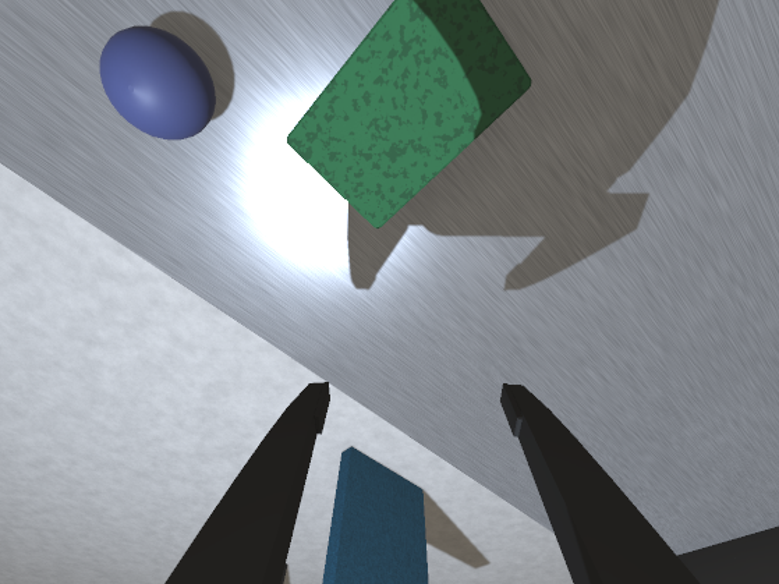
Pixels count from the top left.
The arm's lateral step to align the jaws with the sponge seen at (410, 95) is 0.5 cm left.
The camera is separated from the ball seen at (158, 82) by 13.8 cm.
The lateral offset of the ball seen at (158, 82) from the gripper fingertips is 10.5 cm left.
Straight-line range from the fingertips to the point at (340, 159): 11.5 cm.
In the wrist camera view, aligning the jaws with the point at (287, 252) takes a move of 7.8 cm left and 4.7 cm up.
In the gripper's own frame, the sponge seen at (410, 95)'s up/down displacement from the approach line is 13.0 cm up.
